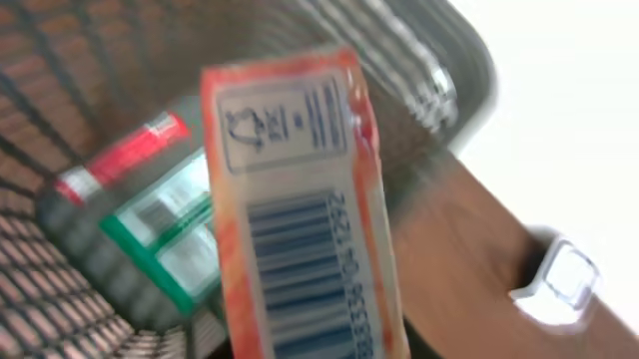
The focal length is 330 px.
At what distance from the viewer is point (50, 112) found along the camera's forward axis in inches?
11.55

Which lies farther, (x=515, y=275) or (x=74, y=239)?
(x=515, y=275)

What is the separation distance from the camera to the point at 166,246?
0.381 m

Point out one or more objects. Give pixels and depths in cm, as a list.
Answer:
- basket (60, 298): 27.7 cm

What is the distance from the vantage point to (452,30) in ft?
0.949

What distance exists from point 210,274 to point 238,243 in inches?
14.14

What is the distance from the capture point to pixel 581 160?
477mm

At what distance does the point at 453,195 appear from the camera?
0.594 metres

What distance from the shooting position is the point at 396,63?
349 mm

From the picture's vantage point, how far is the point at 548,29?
40.3 centimetres

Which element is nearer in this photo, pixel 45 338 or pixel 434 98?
pixel 45 338

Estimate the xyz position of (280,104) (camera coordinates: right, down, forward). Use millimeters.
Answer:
(-8, -15, 64)

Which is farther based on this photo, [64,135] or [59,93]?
[64,135]

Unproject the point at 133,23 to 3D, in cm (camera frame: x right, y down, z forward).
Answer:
(-16.7, -13.9, 28.4)

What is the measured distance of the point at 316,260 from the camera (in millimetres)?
62

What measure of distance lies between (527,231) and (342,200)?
0.695 m

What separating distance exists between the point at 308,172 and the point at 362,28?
1.099 feet

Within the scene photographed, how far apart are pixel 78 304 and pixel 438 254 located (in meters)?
0.489
